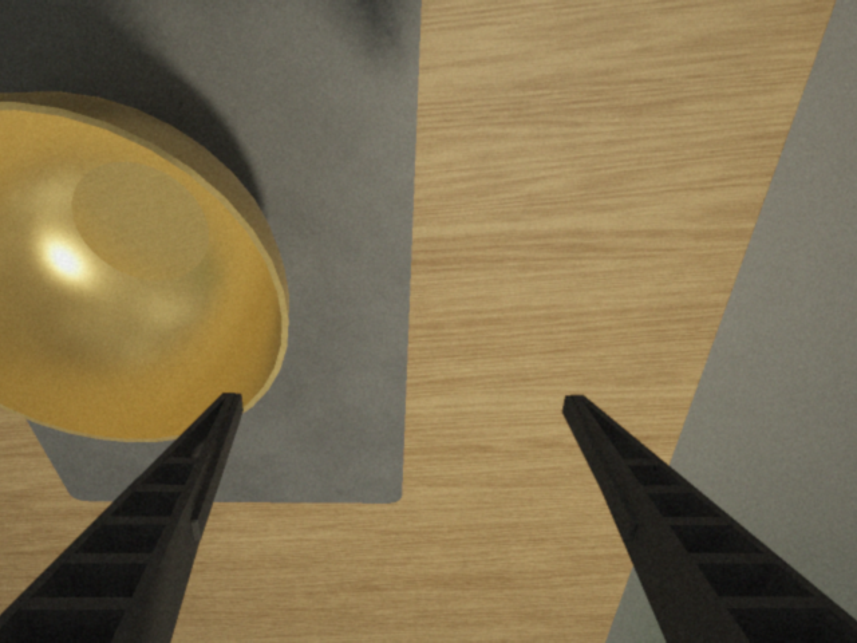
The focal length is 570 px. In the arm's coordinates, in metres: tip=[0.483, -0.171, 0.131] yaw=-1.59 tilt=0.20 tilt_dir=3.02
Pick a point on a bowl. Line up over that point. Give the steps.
Bowl: at (72, 263)
Going straight down, the gripper lands at: (394, 139)
Offset right in the image ≈ -0.190 m
Offset up in the image ≈ -0.077 m
Image right, in the arm's axes = (cos(yaw), sin(yaw)) = (cos(-1.59), sin(-1.59)) = (-0.019, -1.000)
Image up, in the arm's axes = (-sin(yaw), cos(yaw)) = (1.000, -0.019)
Move = offset right × image right + offset up × image up = -0.190 × (-0.019, -1.000) + (-0.077) × (1.000, -0.019) = (-0.073, 0.191) m
Target = tip + move = (0.483, -0.171) + (-0.073, 0.191) = (0.410, 0.020) m
Distance to move = √((-0.073)² + 0.191²) = 0.204 m
Already lined up (within 0.02 m)? 0.204 ≥ 0.02, so no
